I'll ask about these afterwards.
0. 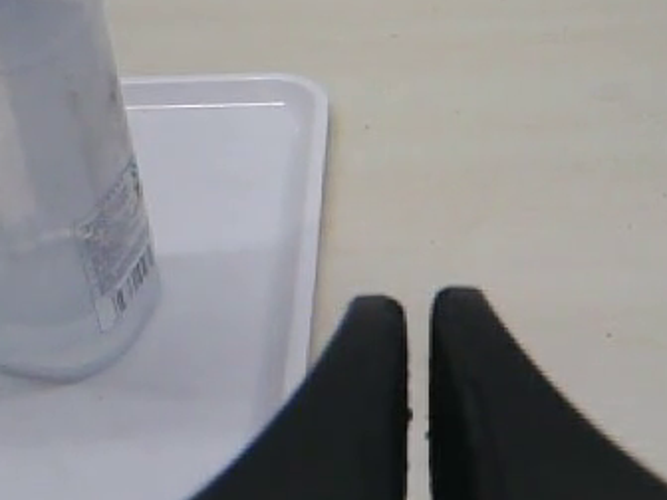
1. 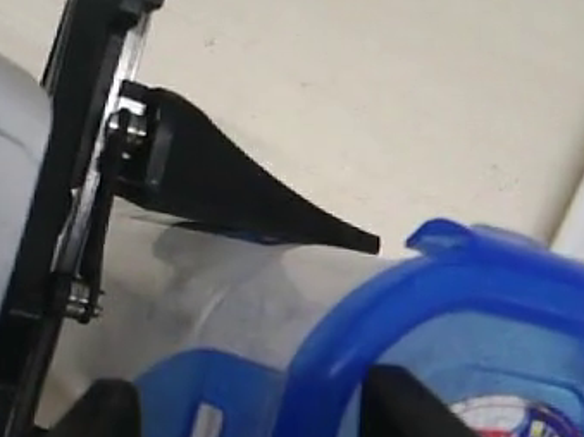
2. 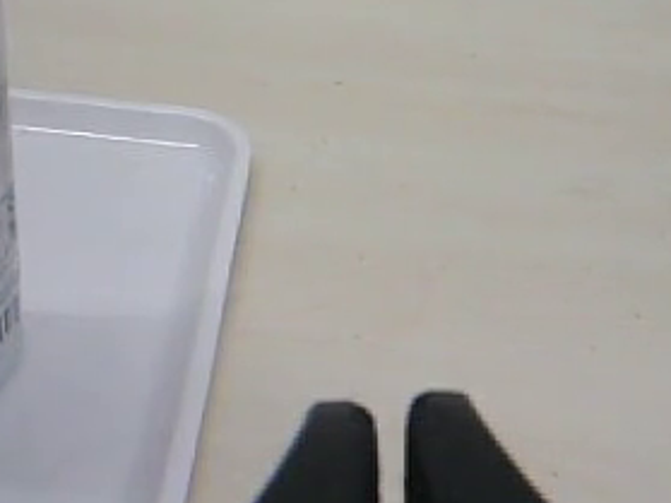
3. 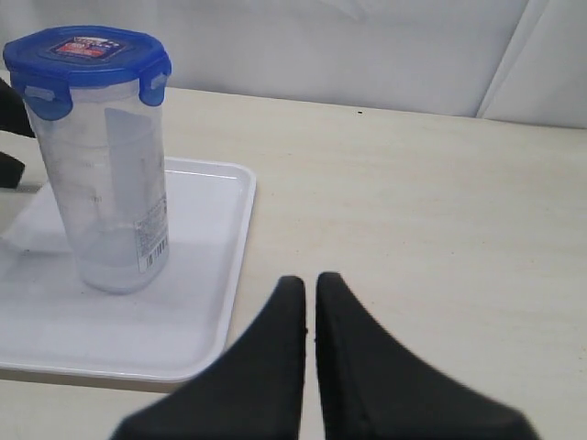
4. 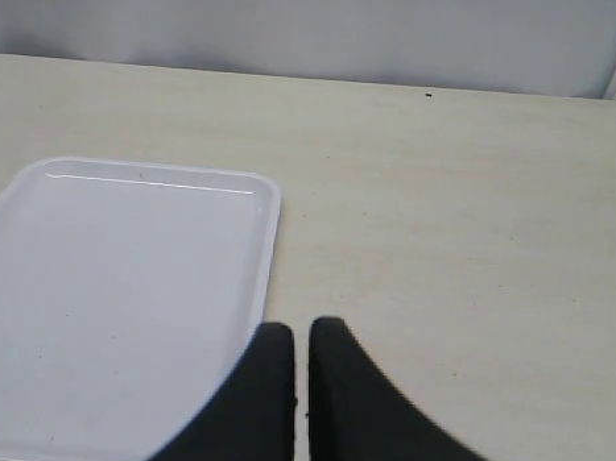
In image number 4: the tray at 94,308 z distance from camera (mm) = 401
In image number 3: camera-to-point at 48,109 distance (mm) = 240
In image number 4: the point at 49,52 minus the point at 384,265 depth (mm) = 262
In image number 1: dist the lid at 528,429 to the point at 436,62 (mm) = 207
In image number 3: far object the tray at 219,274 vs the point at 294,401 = tray at 219,274
